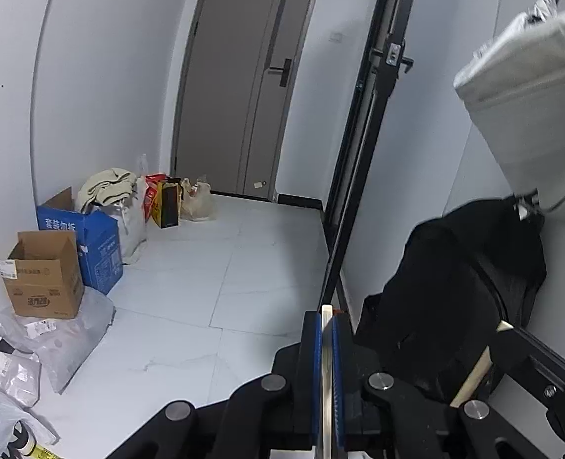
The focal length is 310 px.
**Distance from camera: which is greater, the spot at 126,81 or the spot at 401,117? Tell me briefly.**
the spot at 126,81

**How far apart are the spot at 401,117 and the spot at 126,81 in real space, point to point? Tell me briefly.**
Just about 4.7 feet.

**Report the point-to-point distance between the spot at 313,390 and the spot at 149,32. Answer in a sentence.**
I get 6.7 feet.

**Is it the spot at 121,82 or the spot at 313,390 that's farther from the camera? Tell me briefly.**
The spot at 121,82, by depth.

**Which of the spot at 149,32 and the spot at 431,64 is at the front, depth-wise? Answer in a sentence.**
The closer one is the spot at 431,64.

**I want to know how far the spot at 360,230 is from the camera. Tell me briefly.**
4.1 feet.

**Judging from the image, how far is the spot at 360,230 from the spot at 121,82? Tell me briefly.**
About 4.8 feet.

